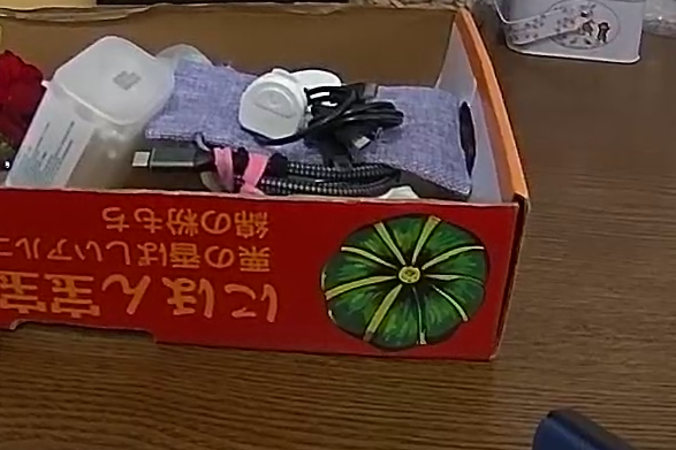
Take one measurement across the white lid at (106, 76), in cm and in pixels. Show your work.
True size ≈ 4.3 cm
Endpoints: (72, 59), (162, 104)
Size in pixels = √((162 − 72)² + (104 − 59)²) = 101 px
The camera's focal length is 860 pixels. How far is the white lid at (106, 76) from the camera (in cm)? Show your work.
Depth = focal length × true size ÷ size in pixels = 860 × 4.3 ÷ 101 = 36.6 cm
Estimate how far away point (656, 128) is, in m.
0.498
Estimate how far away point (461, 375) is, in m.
0.309
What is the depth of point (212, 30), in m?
0.489
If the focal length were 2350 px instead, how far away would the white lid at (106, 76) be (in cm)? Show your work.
Depth = focal length × true size ÷ size in pixels = 2350 × 4.3 ÷ 101 = 100.0 cm
